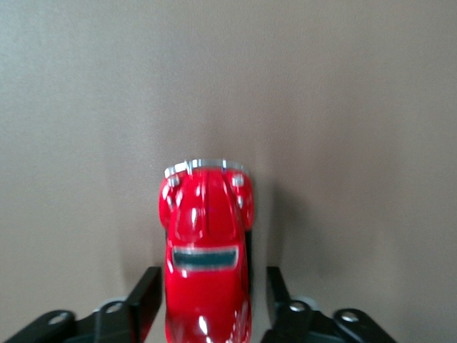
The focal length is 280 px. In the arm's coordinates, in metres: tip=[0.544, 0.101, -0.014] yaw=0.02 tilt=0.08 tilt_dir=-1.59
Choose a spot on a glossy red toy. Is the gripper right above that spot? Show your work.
Glossy red toy: pixel (205, 198)
Spot straight below the gripper: (213, 279)
Offset right in the image ≈ 0.000 m
Offset up in the image ≈ 0.057 m
Image right, in the arm's axes = (cos(yaw), sin(yaw)) = (cos(0.02), sin(0.02)) = (1.000, 0.020)
Image up, in the arm's axes = (-sin(yaw), cos(yaw)) = (-0.020, 1.000)
Move = offset right × image right + offset up × image up = 0.000 × (1.000, 0.020) + 0.057 × (-0.020, 1.000) = (-0.001, 0.057) m
New position = tip + move = (0.544, 0.101) + (-0.001, 0.057) = (0.543, 0.158) m
Length of the move = √((-0.001)² + 0.057²) = 0.057 m
Lined up (within 0.02 m)? 0.057 ≥ 0.02, so no
